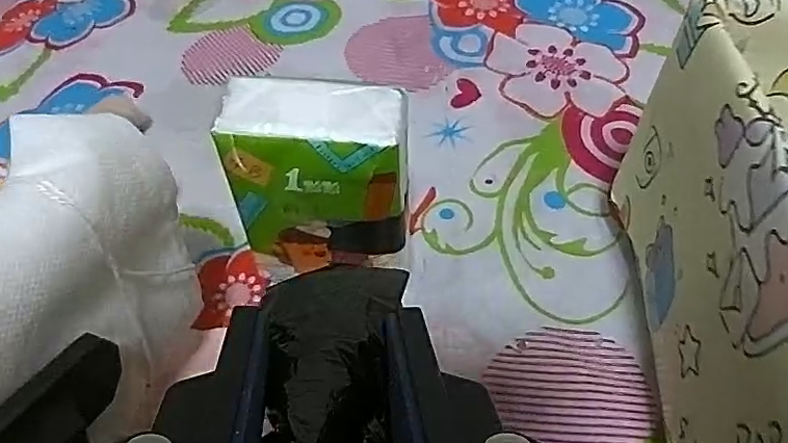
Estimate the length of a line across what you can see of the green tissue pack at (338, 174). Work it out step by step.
Physical size ≈ 5.2 cm
Edges: (226, 174), (406, 174)
Size in the image = 406 − 226 = 180 px
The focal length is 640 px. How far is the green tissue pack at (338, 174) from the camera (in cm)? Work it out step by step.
Depth = focal length × physical size ÷ size in the image = 640 × 5.2 ÷ 180 = 18.5 cm
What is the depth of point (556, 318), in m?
0.198
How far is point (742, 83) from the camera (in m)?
0.121
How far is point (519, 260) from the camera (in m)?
0.217
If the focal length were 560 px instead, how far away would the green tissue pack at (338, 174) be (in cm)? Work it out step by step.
Depth = focal length × physical size ÷ size in the image = 560 × 5.2 ÷ 180 = 16.2 cm
